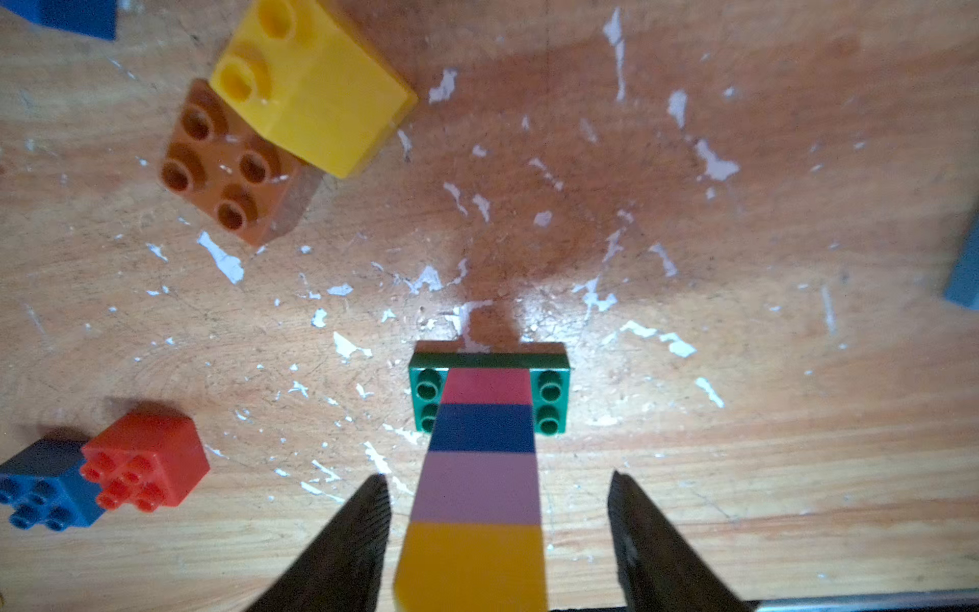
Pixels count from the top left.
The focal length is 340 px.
Q1. If the loose yellow brick at [312, 84] and the red brick at [143, 461] swapped places, would the loose yellow brick at [312, 84] look bigger to the camera afterward?
A) no
B) yes
A1. A

Q2. Assuming grippers parked at each side edge of the image and the closer one picks things up, will the right gripper pick up the loose yellow brick at [312, 84]?
A) no
B) yes
A2. A

Q3. If the robot's leftward approach in the camera view was meant to end in line with the brown brick at [228, 164], which error did it make, overshot or stopped short?
A) stopped short
B) overshot
A3. A

Q4. Stretching a string straight from the camera to each, which of the red brick at [143, 461] or the loose yellow brick at [312, 84] needs less string?
A) the red brick
B) the loose yellow brick
A4. B

Q5. In a mirror-image copy of the picture, is the loose yellow brick at [312, 84] farther left than the red brick at [143, 461]?
A) yes
B) no
A5. A

